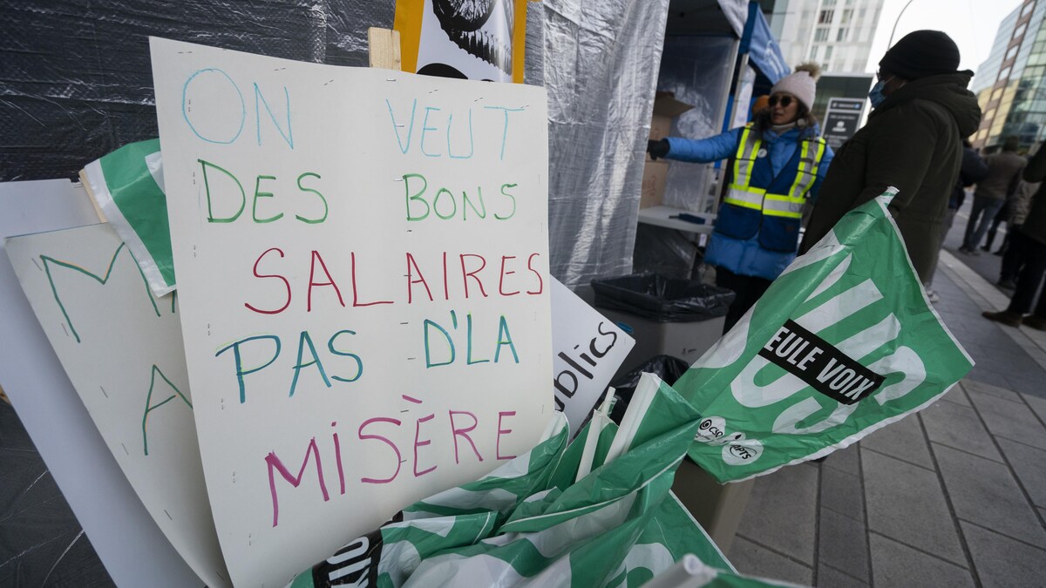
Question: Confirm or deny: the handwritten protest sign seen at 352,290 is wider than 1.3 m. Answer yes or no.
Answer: No

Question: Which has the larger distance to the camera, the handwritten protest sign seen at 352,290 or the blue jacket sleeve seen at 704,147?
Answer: The blue jacket sleeve

